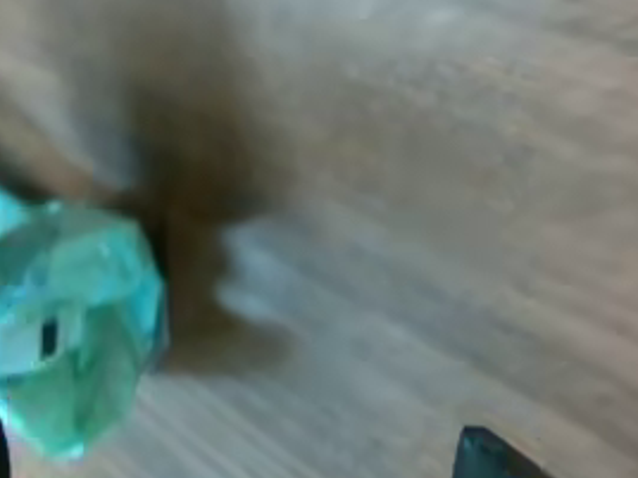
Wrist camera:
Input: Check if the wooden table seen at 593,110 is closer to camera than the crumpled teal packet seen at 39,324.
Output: Yep
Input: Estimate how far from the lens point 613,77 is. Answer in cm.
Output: 12.4 centimeters
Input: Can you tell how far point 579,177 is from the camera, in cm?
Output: 13.2 centimeters
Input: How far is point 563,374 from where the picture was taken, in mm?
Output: 144 millimeters
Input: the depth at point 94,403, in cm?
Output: 19.3 centimeters
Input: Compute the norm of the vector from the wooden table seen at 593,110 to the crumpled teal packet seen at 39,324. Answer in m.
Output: 0.136 meters
